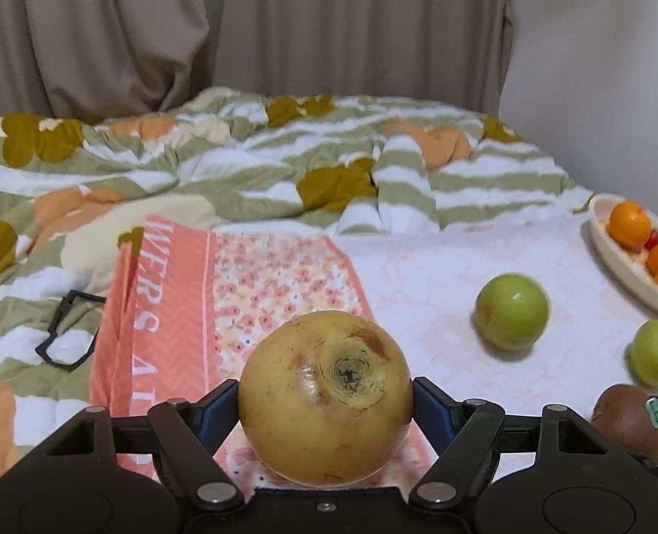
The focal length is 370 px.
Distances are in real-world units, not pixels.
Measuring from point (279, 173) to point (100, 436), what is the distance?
708 mm

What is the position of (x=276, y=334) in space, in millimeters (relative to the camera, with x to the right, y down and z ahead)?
(-19, 24, 133)

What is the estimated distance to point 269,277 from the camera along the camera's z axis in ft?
0.934

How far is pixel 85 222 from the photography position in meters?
0.571

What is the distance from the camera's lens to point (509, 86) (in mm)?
1213

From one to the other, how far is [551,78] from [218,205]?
115.6 cm

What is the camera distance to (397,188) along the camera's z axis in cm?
65.3

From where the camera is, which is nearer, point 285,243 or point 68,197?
point 285,243

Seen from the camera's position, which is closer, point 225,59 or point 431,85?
point 225,59

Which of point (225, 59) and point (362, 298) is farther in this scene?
point (225, 59)

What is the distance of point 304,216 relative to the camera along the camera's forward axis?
669mm

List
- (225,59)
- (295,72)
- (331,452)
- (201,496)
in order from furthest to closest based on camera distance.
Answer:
(295,72)
(225,59)
(331,452)
(201,496)

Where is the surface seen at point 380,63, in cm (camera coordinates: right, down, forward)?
(19.5, -78.0, 126.4)

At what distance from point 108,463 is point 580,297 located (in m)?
0.355

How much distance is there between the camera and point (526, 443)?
0.287 feet

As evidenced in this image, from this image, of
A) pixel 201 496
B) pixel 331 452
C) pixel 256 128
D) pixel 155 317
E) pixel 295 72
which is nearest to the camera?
pixel 201 496

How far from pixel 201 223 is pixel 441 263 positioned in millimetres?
447

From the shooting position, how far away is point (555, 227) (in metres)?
0.371

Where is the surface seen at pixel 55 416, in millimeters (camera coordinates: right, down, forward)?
(-352, 181, 354)

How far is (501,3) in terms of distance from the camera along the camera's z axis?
1.027 meters

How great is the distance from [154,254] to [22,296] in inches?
16.49

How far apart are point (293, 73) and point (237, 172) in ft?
2.357

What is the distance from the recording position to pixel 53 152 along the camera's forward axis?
66.3 centimetres
